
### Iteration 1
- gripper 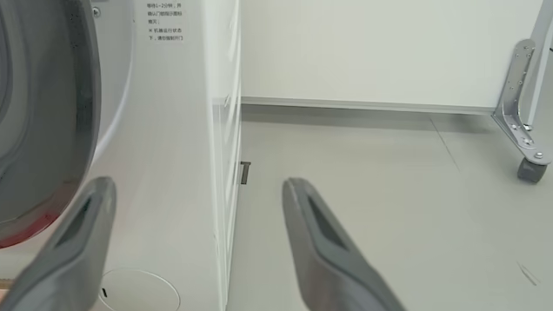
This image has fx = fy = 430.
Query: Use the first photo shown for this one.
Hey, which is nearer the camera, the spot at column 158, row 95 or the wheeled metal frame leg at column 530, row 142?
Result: The spot at column 158, row 95 is closest.

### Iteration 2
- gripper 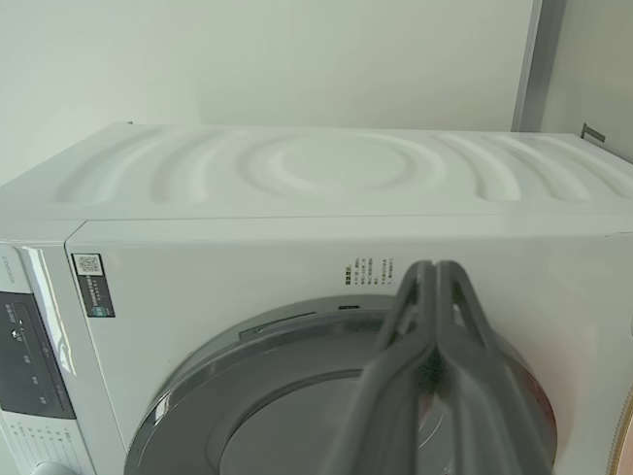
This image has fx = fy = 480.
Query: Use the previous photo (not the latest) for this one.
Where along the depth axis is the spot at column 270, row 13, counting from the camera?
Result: It's about 86.0cm away.
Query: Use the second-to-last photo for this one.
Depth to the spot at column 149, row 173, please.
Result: 37.0cm from the camera.
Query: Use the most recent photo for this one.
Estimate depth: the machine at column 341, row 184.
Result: Looks like 40.7cm.
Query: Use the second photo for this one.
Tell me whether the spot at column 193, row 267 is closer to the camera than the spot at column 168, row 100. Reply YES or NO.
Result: YES
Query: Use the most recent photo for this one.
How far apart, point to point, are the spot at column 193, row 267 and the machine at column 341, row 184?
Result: Around 13.4cm, point to point.
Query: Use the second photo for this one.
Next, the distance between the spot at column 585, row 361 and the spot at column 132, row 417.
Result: approx 37.2cm
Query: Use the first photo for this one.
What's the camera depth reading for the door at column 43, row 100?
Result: I'd say 25.3cm.
